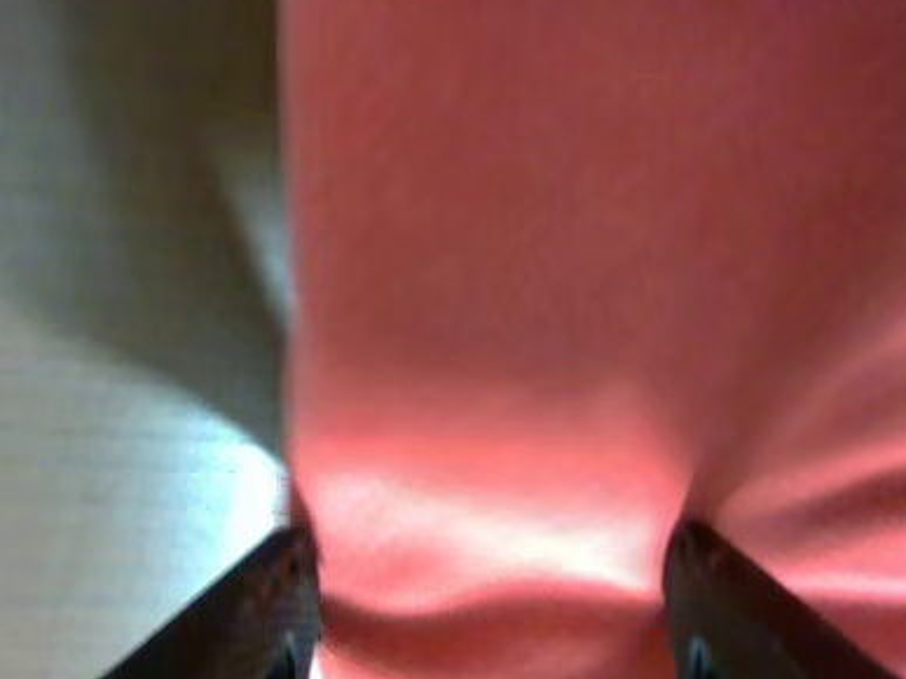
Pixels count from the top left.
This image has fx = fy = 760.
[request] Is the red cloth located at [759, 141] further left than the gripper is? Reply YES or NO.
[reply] NO
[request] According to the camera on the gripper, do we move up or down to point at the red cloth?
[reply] up
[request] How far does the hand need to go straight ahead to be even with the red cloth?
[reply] approx. 1.5 centimetres
